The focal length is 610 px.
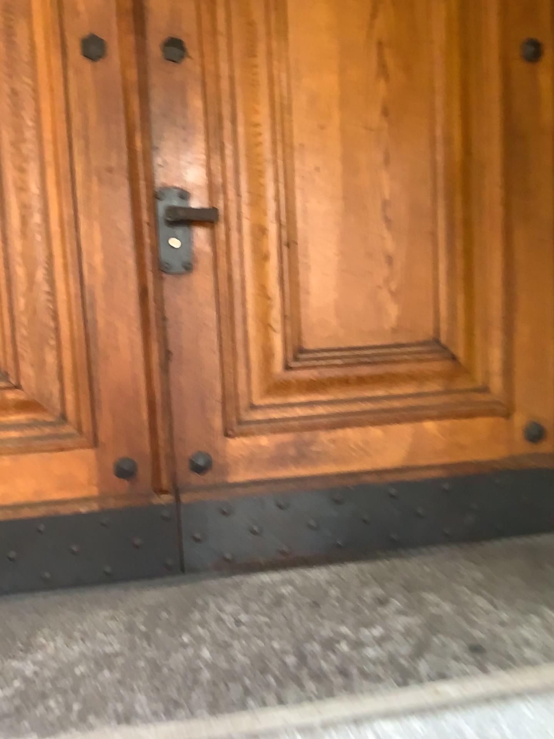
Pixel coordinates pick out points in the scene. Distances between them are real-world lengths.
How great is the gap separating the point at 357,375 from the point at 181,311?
1.73ft

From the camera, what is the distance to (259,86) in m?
1.63

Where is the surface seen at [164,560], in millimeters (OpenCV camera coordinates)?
(-309, 551, 1699)

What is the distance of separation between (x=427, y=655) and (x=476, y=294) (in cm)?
99

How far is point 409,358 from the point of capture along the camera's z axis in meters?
1.77

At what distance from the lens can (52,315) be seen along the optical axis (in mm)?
1602

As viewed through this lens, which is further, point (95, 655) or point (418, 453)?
point (418, 453)

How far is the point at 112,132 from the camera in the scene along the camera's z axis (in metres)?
1.60

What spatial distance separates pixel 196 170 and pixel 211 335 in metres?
0.44

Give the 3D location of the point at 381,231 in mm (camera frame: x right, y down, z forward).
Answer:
(296, -367, 1723)

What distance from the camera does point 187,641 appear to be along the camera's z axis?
1389mm

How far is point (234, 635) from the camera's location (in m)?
1.41

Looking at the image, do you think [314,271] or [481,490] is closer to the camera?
[314,271]

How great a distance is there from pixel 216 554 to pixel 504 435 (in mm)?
923

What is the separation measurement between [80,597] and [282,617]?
0.53m

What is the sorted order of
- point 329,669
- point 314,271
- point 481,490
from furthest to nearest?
point 481,490 → point 314,271 → point 329,669

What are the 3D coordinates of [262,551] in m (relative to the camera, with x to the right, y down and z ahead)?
(-0.04, 0.54, 1.74)

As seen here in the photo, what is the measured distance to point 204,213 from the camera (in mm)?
1643

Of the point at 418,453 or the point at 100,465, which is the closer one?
the point at 100,465

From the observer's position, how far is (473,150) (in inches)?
68.5

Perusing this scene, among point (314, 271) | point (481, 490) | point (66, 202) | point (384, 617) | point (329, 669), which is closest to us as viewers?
point (329, 669)

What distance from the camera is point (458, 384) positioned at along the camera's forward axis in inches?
70.9

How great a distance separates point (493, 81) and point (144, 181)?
1.01 m
